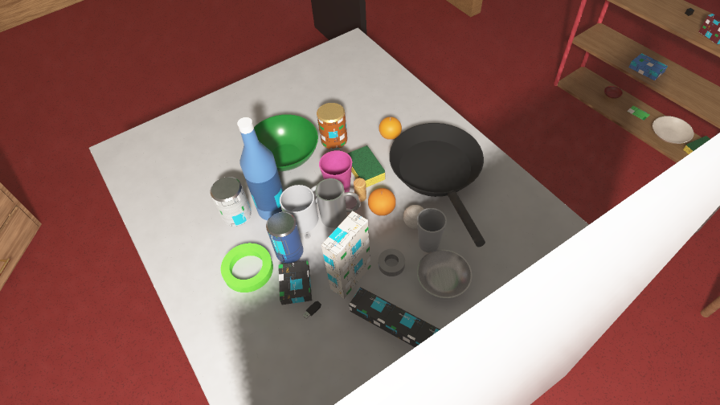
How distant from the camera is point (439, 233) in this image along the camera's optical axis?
3.570ft

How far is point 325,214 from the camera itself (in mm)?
1182

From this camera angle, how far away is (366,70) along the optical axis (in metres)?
1.56

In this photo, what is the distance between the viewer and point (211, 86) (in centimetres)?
263.4

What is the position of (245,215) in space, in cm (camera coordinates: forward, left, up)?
(122.1, 28.0, -3.2)

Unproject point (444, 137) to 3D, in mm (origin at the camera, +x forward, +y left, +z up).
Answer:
(1358, -230, 176)

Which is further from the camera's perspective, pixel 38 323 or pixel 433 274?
pixel 38 323

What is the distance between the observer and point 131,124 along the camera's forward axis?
249.0cm

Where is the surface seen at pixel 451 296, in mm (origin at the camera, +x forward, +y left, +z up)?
(1074, -196, -201)

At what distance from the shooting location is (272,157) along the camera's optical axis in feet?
3.64

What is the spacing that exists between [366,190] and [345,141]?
0.20 meters

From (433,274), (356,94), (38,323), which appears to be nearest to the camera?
(433,274)

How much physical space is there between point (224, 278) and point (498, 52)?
2118mm

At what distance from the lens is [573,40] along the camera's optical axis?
2.29 metres

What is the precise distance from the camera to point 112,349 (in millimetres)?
1804

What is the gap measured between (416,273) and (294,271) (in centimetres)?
27.6

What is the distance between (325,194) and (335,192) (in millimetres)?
24

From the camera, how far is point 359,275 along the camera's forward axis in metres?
1.11

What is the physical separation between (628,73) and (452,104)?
2.524 ft

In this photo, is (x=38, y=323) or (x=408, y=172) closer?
(x=408, y=172)

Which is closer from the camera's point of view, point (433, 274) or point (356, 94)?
point (433, 274)

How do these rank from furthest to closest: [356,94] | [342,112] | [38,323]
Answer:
[38,323] > [356,94] > [342,112]

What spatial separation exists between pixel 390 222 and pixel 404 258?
0.12 metres
